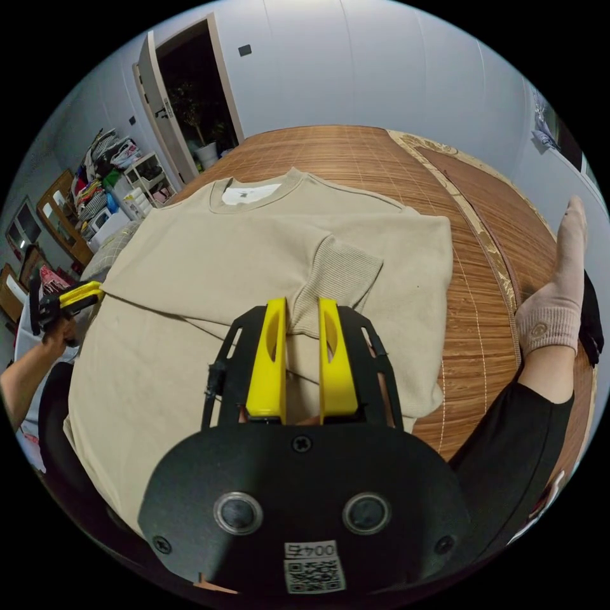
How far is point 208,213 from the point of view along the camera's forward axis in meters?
0.298

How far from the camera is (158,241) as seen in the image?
274mm

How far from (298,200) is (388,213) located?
5.97 inches

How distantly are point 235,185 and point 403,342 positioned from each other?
0.463m

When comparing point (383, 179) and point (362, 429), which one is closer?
point (362, 429)

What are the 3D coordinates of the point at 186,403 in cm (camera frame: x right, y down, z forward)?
(-12.7, 9.9, 14.5)

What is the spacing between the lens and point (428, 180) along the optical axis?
31.1 centimetres

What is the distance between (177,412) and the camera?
0.140m

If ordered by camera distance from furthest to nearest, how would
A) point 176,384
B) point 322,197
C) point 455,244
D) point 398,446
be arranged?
point 322,197 → point 455,244 → point 176,384 → point 398,446

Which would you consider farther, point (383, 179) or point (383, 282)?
point (383, 179)

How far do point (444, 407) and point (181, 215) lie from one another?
55.2 cm

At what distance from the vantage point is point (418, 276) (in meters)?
0.162

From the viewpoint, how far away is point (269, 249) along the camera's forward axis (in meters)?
0.205

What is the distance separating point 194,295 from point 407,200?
15.13 inches

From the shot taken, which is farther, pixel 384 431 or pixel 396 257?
pixel 396 257

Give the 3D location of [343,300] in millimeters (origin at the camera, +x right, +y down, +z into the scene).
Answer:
(34, -8, 163)

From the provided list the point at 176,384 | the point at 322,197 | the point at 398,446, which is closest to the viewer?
the point at 398,446

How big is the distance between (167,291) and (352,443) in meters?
0.270

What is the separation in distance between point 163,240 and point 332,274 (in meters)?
0.348

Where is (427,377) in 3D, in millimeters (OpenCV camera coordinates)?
(95, 53, 115)

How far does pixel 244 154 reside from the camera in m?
0.535

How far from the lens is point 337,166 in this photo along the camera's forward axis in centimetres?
36.1

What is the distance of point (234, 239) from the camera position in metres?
0.230
